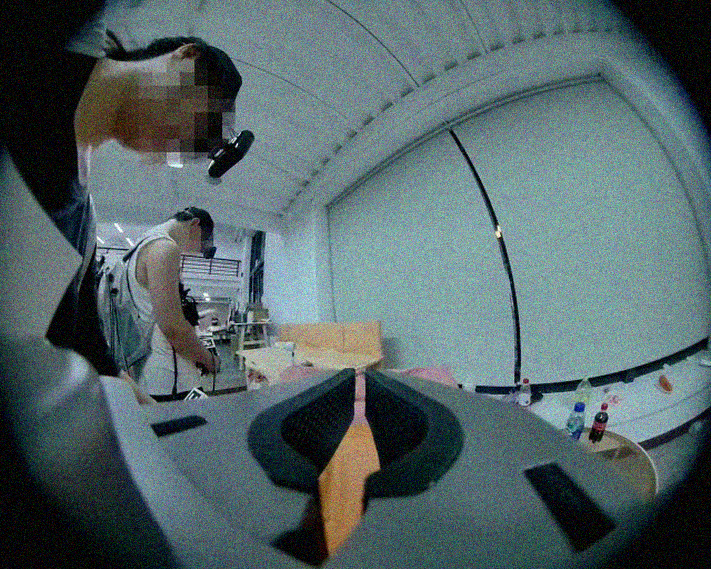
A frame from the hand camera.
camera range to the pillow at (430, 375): 1.6 feet
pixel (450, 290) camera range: 3.5 feet
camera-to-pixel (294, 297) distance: 7.6 feet
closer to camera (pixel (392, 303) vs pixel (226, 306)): Pixel (392, 303)
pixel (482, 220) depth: 3.0 feet
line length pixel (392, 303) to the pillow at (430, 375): 3.1 feet
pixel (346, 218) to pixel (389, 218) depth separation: 1.5 feet
